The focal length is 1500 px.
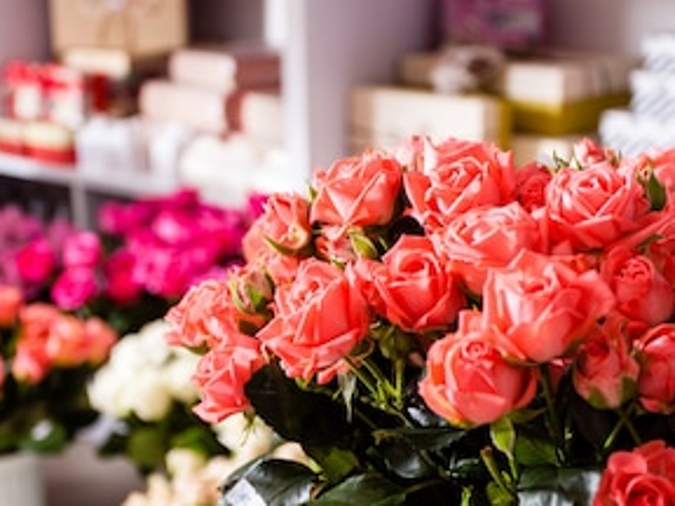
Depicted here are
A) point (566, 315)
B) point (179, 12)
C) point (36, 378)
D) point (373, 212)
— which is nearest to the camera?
point (566, 315)

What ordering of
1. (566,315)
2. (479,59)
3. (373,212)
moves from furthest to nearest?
(479,59) → (373,212) → (566,315)

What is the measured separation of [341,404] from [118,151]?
96.4 inches

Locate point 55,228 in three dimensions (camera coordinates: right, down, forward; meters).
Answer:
(-0.57, -0.05, 3.04)

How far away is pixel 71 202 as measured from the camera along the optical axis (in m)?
3.85

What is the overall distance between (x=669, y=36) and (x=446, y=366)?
186 centimetres

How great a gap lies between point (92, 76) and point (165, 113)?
9.4 inches

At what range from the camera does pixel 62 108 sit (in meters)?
3.31

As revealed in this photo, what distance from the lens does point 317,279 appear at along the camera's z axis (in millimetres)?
753

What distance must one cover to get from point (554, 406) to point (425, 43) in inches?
87.7

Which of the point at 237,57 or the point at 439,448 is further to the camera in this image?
the point at 237,57

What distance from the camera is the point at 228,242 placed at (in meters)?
2.24

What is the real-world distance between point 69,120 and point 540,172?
2569 mm

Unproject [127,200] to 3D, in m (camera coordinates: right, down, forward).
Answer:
(-0.48, -0.12, 3.43)

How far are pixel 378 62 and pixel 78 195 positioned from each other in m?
0.90

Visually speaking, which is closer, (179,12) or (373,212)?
(373,212)

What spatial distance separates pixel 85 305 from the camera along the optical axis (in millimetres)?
2401

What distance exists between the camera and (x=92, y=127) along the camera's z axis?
3.24 meters

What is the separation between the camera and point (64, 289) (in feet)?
7.55

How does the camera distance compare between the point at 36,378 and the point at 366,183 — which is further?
the point at 36,378

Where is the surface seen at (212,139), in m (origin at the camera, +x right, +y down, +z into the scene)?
(-0.25, -0.23, 3.03)

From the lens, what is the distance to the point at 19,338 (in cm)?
224

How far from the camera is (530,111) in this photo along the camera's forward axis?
253cm
